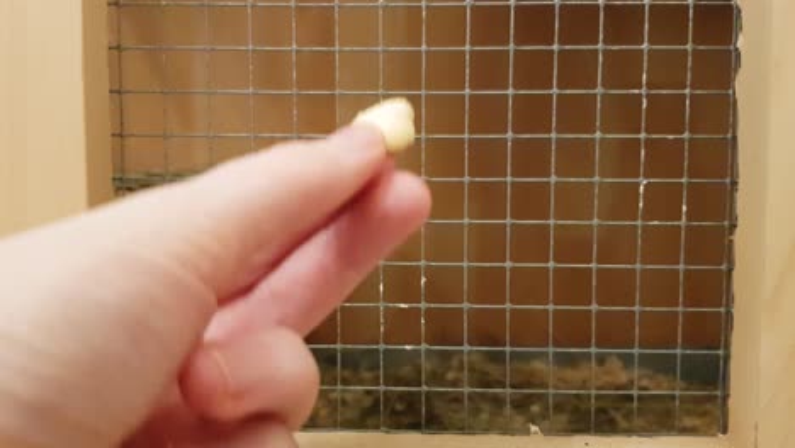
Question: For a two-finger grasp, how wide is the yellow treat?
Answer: 1.1cm.

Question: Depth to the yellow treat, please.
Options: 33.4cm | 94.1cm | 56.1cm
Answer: 33.4cm

